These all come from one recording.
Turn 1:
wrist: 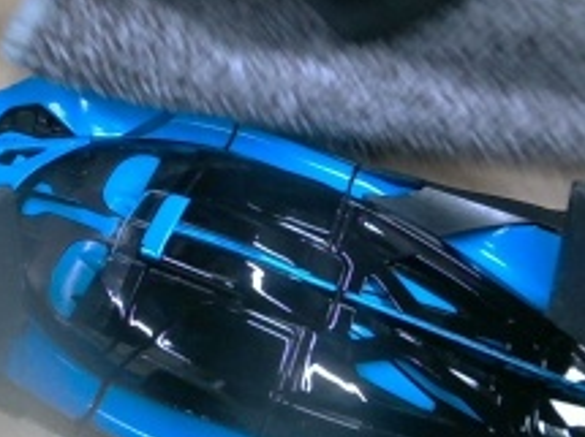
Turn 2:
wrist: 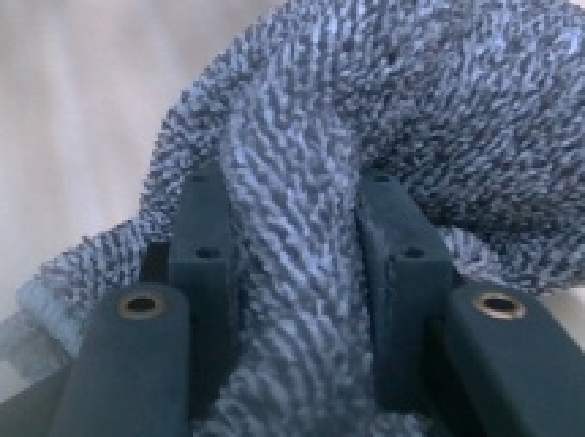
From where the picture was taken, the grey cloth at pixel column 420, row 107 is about 98 millimeters away.
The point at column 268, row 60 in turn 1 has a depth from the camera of 106 millimeters.
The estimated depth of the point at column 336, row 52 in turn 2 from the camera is 93 millimeters.
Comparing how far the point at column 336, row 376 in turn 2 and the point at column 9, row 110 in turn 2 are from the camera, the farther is the point at column 9, row 110 in turn 2.
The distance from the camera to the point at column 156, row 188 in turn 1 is 98 millimeters.
